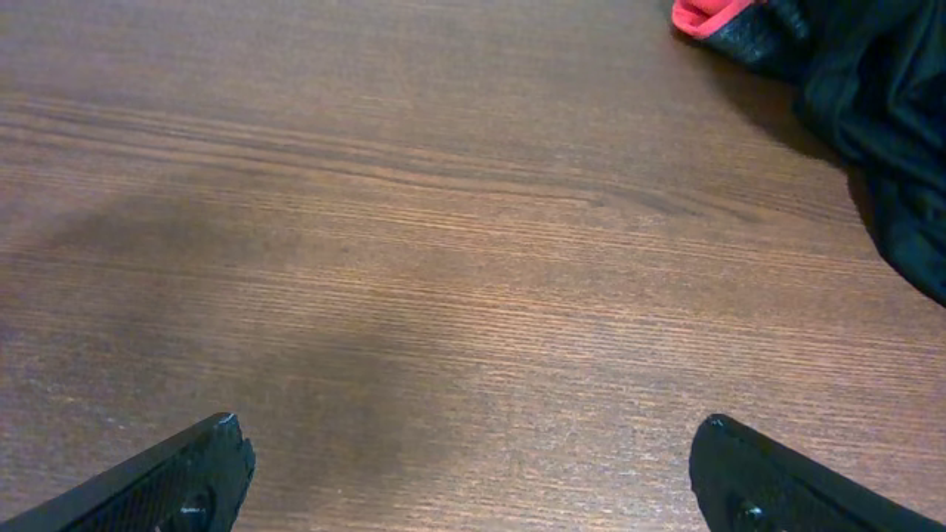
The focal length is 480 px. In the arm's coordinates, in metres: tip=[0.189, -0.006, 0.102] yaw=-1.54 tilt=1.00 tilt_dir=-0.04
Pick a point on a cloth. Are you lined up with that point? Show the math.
Cloth: pixel (855, 49)
Going straight down, the gripper lands at: (439, 503)
Gap right in the image: about 0.230 m
Gap up in the image: about 0.234 m
Image right, in the arm's axes = (cos(yaw), sin(yaw)) = (cos(-1.54), sin(-1.54)) = (0.031, -1.000)
Image up, in the arm's axes = (-sin(yaw), cos(yaw)) = (1.000, 0.031)
Move = gap right * image right + gap up * image up = 0.230 * (0.031, -1.000) + 0.234 * (1.000, 0.031) = (0.241, -0.223) m
Goal = tip + move = (0.189, -0.006) + (0.241, -0.223) = (0.430, -0.229) m
Length of the move = sqrt(0.241^2 + (-0.223)^2) = 0.328 m
Lined up (within 0.02 m)? 0.328 >= 0.02, so no
